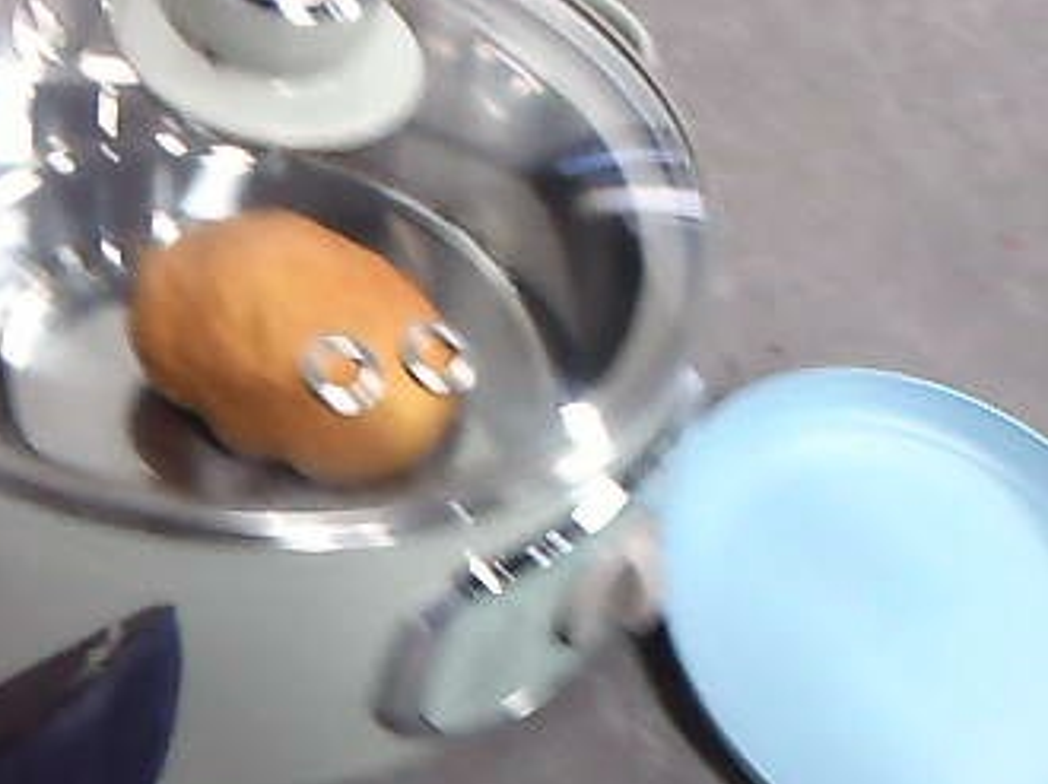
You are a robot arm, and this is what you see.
1. Would you mind estimating how wide the potato seen at column 290, row 344 is, in cm? Return JSON.
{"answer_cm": 6.5}
2. For the log: distance between the potato seen at column 290, row 344 and the table seen at column 967, row 68, in cm? Return JSON.
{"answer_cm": 48.8}
3. Determine the length of the potato seen at column 290, row 344. [cm] Return JSON.
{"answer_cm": 9.5}
4. How far into the scene is the table seen at column 967, row 68, counting from the camera, in cm? Return JSON.
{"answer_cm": 75.8}
5. Find the distance between the potato seen at column 290, row 344 and the camera. [cm] Return JSON.
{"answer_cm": 36.7}
